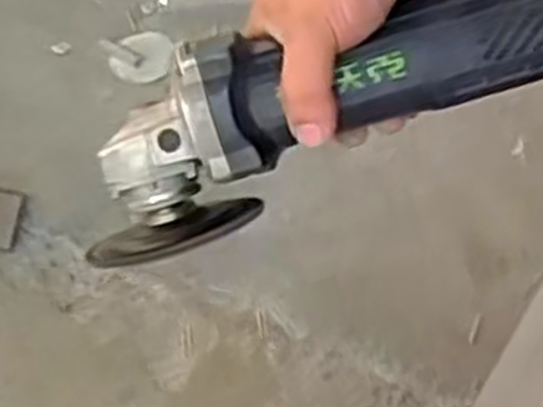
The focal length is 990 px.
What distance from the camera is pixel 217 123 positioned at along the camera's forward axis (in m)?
0.480

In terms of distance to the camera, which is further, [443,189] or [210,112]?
[443,189]

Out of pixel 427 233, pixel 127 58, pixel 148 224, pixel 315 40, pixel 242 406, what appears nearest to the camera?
pixel 315 40

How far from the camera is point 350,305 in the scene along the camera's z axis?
145.2cm

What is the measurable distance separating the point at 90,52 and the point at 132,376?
64.9 centimetres

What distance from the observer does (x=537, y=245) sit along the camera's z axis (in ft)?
5.016

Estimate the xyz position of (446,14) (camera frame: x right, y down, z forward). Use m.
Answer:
(0.084, -0.091, 0.479)

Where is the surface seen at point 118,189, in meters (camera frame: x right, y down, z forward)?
(-0.078, -0.007, 0.504)

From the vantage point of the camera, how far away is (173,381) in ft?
4.432

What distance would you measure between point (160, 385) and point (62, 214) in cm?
32.4

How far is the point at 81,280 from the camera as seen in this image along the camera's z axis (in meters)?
1.447

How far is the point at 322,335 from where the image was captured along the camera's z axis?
1410 mm

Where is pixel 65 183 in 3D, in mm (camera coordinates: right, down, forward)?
(-317, -31, 1523)

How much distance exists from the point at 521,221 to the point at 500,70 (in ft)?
3.521

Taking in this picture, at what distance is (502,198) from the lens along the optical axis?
4.907 feet

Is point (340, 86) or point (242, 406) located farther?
point (242, 406)

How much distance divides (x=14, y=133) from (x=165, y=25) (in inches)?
14.86

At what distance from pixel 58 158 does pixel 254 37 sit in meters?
1.090

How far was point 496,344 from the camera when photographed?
1353mm

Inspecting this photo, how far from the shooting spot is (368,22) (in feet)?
1.522

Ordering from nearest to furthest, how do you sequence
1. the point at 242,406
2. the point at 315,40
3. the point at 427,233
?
the point at 315,40 < the point at 242,406 < the point at 427,233

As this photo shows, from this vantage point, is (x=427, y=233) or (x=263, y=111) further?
(x=427, y=233)

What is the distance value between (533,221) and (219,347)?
52.4cm
